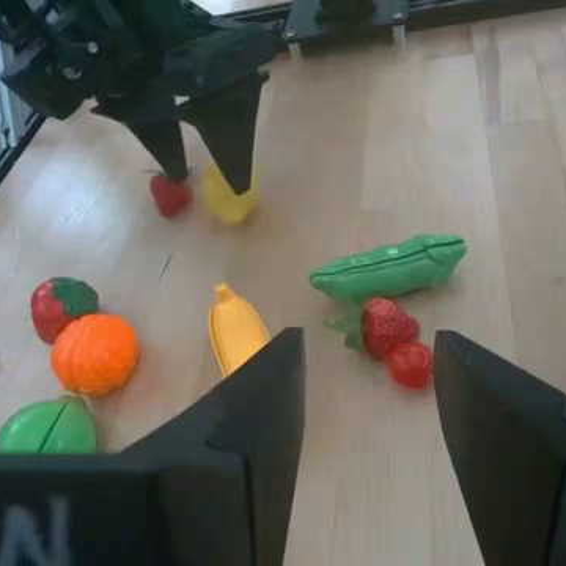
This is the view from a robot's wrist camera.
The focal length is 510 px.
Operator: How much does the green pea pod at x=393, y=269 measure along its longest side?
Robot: Approx. 0.089 m
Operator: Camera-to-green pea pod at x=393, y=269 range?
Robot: Approx. 0.304 m
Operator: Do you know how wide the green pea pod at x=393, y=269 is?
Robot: Approx. 0.031 m
